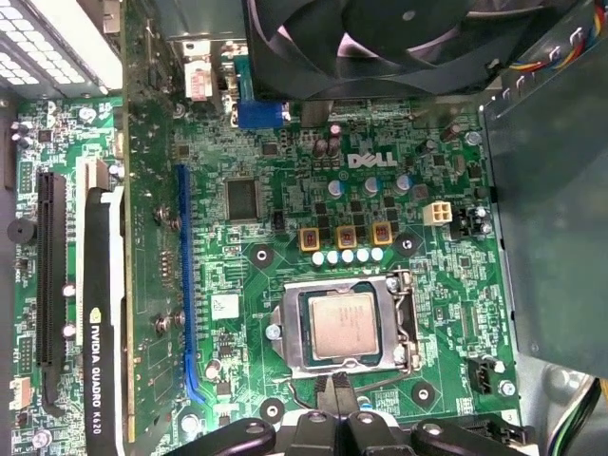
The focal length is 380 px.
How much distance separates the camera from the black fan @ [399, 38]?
11.5 cm

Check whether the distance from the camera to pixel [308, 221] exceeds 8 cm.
yes

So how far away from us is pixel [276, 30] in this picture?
11.7 cm

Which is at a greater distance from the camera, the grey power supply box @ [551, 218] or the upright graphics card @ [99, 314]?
the grey power supply box

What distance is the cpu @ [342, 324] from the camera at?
18.2 cm

